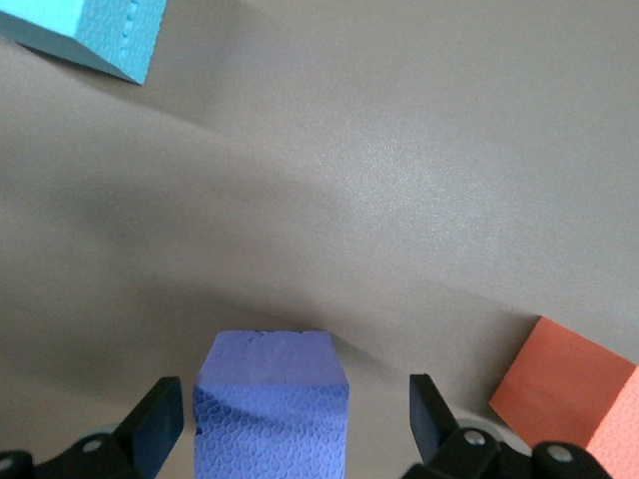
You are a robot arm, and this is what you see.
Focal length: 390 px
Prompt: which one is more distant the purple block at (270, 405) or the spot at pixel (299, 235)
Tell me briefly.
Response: That's the spot at pixel (299, 235).

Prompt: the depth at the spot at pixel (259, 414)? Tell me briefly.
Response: It's about 146 millimeters away.

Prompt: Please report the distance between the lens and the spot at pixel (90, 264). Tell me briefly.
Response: The depth is 192 millimeters.

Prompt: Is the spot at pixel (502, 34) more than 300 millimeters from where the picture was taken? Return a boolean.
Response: false

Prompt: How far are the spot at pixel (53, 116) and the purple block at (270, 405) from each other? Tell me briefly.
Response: About 166 millimeters.

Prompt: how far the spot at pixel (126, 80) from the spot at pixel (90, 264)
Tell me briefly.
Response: Best guess: 91 millimeters.

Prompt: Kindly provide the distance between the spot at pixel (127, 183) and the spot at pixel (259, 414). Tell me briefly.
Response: Roughly 125 millimeters in a straight line.

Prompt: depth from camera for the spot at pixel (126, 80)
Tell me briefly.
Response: 183 millimeters from the camera.

